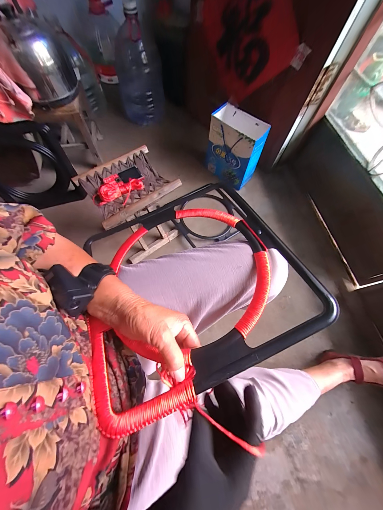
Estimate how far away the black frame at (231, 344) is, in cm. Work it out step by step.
Edges: (99, 427), (329, 291)
Physical size ≈ 44.0 cm
Apparent size = √((329 - 99)² + (427 - 291)²) = 267 px
Focal length ≈ 190 px
Distance from the camera = focal length × physical size / apparent size = 190 × 44.0 / 267 = 31.3 cm
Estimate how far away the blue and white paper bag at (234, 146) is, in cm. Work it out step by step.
Edges: (248, 113), (215, 175)
Physical size ≈ 34.2 cm
Apparent size = √((248 - 215)² + (175 - 113)²) = 70 px
Distance from the camera = focal length × physical size / apparent size = 190 × 34.2 / 70 = 92.8 cm
